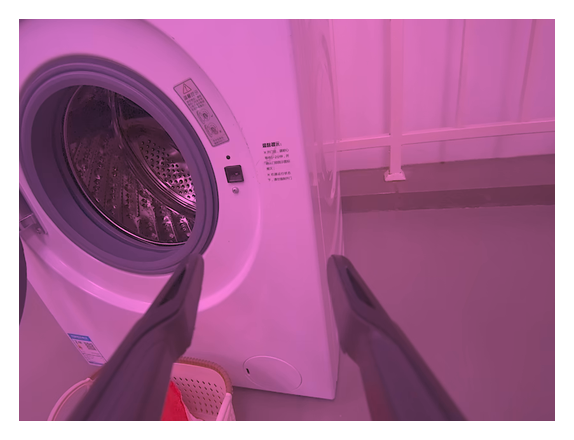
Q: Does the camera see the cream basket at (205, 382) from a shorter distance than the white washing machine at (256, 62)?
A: no
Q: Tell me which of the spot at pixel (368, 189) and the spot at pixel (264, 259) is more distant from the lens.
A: the spot at pixel (368, 189)
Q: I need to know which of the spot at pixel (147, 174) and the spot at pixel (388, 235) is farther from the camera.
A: the spot at pixel (388, 235)
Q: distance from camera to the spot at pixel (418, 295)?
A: 78.2cm
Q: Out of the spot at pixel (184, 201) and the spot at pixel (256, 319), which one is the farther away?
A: the spot at pixel (184, 201)
